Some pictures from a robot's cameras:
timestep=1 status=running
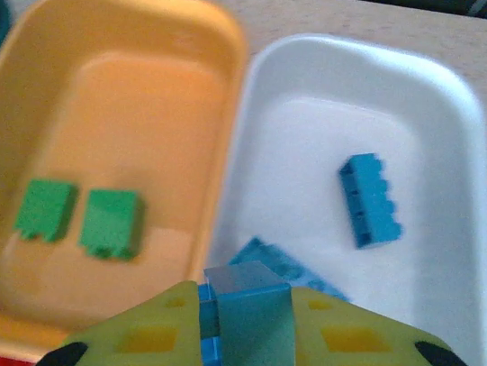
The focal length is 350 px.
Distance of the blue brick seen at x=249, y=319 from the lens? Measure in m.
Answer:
0.083m
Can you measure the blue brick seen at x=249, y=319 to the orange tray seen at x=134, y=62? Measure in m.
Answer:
0.273m
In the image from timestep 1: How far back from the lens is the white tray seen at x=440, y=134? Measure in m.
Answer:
0.261m
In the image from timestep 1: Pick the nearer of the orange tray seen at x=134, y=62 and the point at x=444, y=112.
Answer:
the point at x=444, y=112
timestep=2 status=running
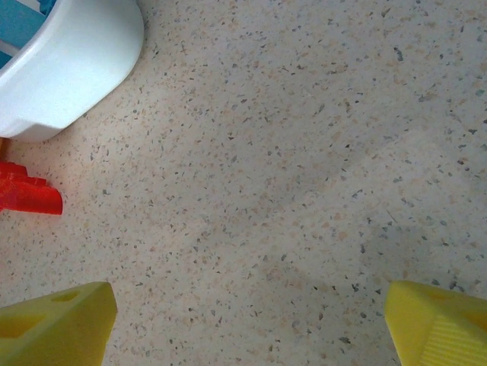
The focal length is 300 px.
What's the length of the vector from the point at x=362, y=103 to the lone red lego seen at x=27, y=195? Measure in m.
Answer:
0.216m
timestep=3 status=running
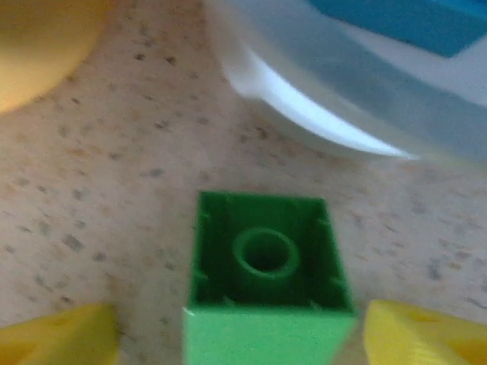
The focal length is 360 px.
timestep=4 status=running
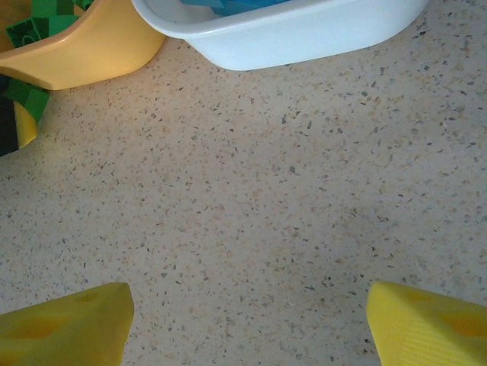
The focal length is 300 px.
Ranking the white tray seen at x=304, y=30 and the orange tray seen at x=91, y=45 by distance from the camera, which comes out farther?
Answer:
the orange tray
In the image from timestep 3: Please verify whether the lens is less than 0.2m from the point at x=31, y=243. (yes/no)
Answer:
yes
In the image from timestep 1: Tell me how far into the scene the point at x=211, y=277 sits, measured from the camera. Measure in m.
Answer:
0.100m
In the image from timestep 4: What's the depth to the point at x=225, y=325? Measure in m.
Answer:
0.182m
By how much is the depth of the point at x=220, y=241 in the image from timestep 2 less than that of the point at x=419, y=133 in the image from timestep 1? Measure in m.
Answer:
0.119m
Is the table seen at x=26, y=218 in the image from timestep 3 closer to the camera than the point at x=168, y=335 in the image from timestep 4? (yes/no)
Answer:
yes
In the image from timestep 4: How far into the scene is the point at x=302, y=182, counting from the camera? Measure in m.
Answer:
0.175m
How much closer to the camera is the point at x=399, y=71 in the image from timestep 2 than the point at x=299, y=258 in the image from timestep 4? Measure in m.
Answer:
0.033m
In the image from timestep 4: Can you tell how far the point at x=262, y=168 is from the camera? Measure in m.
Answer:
0.185m
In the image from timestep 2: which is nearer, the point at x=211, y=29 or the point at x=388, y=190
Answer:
the point at x=388, y=190
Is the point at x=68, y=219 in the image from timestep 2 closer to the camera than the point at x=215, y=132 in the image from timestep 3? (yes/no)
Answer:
no
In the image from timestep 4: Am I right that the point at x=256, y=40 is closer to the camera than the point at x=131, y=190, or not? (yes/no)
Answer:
yes
